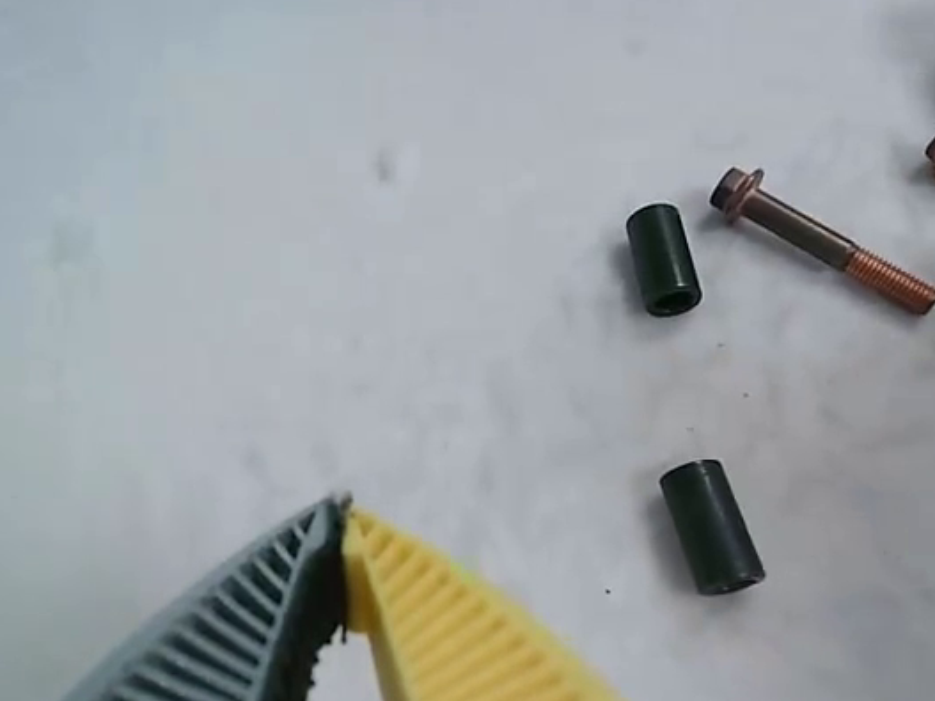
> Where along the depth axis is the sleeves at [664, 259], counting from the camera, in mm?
Around 263 millimetres.
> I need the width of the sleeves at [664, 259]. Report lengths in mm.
I'd put it at 19 millimetres.
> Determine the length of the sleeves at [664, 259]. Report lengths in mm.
It comes to about 38 millimetres.
